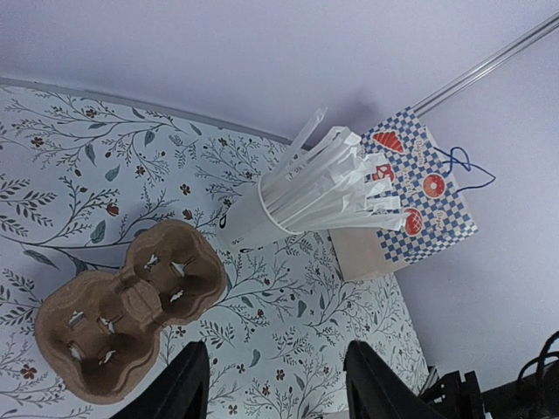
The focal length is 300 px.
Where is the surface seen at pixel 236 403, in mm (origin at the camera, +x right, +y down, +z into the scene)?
(-49, 237, 300)

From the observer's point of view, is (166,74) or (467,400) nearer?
(467,400)

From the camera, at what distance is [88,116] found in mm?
334

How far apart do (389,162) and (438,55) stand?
0.314 meters

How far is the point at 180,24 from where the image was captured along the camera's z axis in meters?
0.334

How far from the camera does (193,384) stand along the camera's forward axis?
0.077 meters

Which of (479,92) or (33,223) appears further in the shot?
(479,92)

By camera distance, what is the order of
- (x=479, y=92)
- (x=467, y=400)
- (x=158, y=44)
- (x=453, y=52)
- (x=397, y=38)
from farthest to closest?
(x=479, y=92), (x=453, y=52), (x=397, y=38), (x=158, y=44), (x=467, y=400)

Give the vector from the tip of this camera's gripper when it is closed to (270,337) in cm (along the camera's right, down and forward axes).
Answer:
(-1.0, 13.3, 29.6)

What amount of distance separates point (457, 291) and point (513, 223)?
0.814 ft

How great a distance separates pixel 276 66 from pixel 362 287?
1.613ft

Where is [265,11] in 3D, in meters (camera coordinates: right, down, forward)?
(-0.016, -0.275, 0.362)

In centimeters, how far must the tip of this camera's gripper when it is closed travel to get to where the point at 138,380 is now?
19.3

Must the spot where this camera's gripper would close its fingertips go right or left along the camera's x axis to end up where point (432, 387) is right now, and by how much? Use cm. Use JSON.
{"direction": "right", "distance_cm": 17.8}

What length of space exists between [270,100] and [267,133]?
0.106 m

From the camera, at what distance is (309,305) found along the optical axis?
1.570 ft

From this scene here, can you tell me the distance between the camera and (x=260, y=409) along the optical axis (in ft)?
1.040

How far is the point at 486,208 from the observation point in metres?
0.678

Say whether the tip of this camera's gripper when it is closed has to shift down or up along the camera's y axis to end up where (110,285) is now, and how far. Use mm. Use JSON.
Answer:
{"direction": "down", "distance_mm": 23}

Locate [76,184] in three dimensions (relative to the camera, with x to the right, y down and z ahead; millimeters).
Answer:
(-229, -24, 288)

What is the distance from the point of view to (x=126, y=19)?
290 mm

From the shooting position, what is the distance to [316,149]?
27.8cm

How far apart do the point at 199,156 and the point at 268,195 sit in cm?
17.9

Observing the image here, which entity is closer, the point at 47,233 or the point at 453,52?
the point at 47,233

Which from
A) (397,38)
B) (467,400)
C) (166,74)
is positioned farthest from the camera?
(397,38)

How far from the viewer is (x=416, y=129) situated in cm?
54.4

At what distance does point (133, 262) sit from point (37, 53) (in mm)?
302
